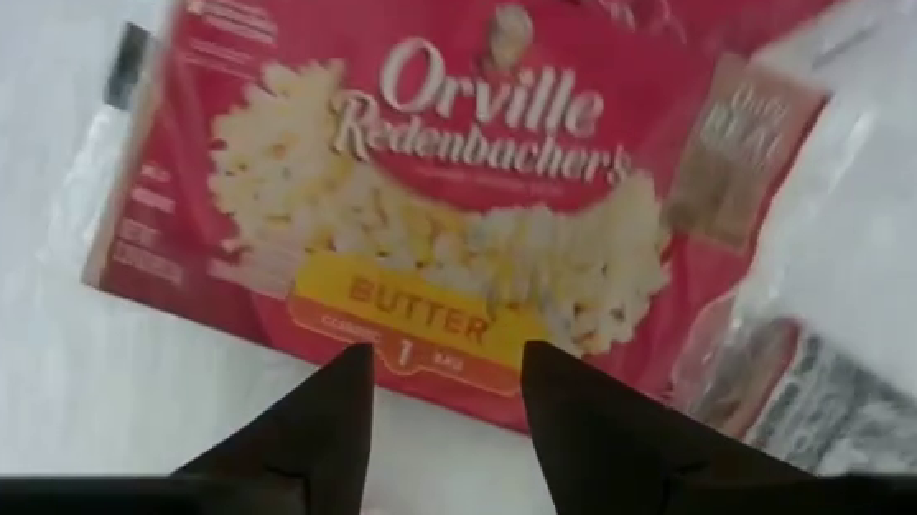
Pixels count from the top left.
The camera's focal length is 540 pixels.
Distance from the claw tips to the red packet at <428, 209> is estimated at 1.5 in.
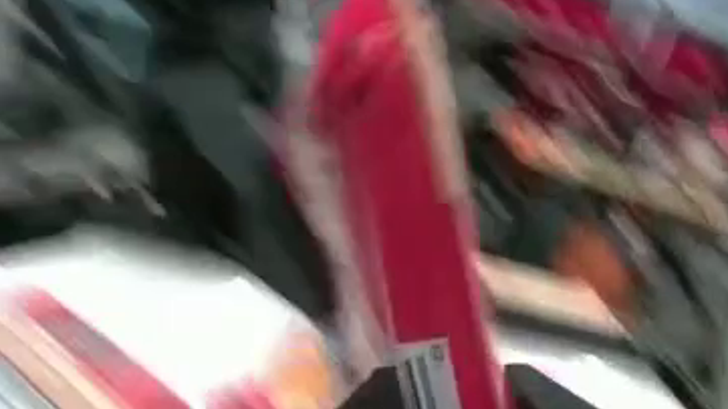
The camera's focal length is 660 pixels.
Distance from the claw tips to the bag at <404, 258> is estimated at 1.3 in.
